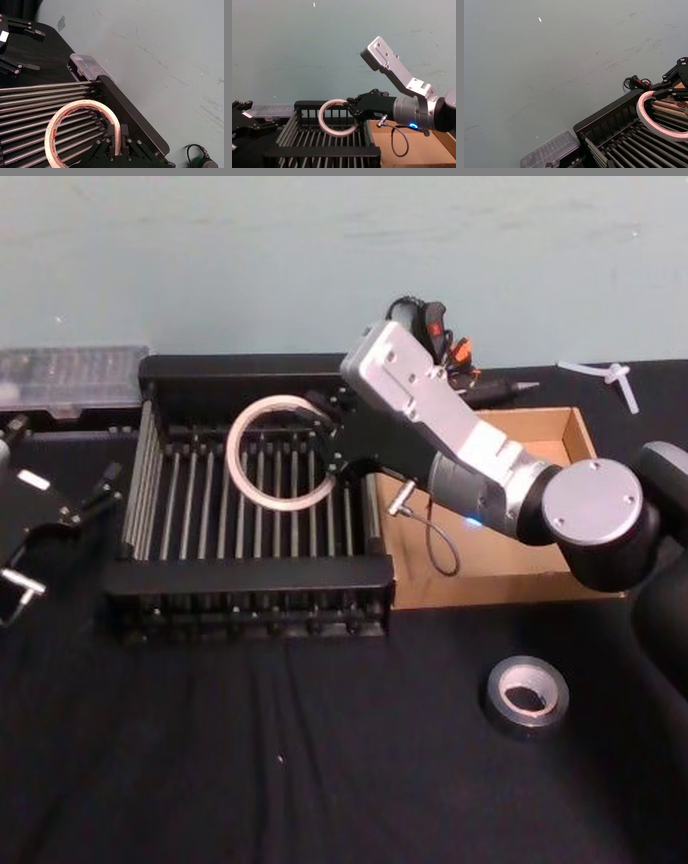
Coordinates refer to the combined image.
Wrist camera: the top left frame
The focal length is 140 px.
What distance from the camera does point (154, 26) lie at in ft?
1.10

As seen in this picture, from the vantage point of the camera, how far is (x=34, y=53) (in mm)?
449

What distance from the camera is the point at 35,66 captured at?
8.75 inches

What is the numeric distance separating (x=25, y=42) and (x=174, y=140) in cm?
54.9

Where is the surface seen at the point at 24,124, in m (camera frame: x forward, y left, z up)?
(0.250, 0.161, -0.070)

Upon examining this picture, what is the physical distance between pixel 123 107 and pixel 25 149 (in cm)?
18.3

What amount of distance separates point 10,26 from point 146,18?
29.4 centimetres

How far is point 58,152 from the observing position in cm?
23.0

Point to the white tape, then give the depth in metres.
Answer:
(79,131), 0.287 metres

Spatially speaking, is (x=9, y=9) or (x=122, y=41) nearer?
(x=122, y=41)

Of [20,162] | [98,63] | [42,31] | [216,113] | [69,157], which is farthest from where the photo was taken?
[42,31]

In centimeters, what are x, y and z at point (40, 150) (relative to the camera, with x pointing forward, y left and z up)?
(22.1, 11.7, -10.4)

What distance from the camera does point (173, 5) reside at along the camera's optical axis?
11.86 inches

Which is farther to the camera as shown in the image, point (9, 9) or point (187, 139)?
point (9, 9)

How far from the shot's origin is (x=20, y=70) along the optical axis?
0.21m

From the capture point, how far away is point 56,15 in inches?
27.08

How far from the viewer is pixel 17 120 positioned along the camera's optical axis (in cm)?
24.2

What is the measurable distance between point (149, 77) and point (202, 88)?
12.3cm
